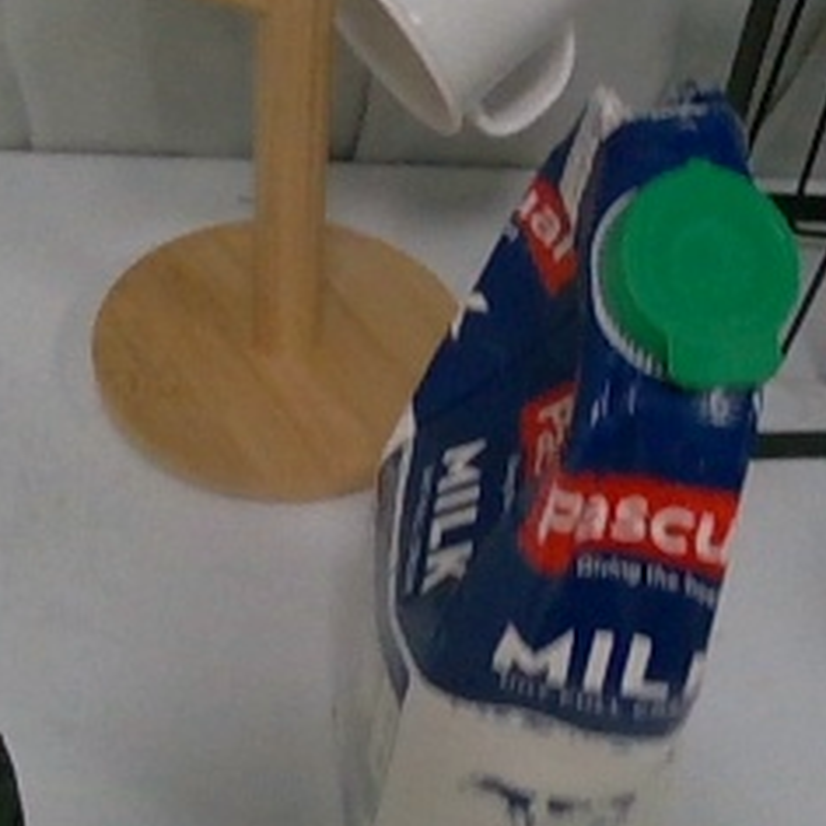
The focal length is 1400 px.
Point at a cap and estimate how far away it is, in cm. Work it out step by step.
Location: (698, 253)
Opposite edges: (672, 380), (724, 169)
Span in pixels = sqrt((724 - 672)**2 + (380 - 169)**2) = 217 px
Physical span ~ 3.4 cm
Depth = focal length * physical span / span in pixels = 1400 * 3.4 / 217 = 21.9 cm
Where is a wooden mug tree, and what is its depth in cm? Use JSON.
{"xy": [264, 348], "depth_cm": 45.9}
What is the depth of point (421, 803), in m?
0.301
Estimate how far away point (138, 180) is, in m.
0.536
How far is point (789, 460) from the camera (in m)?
0.475
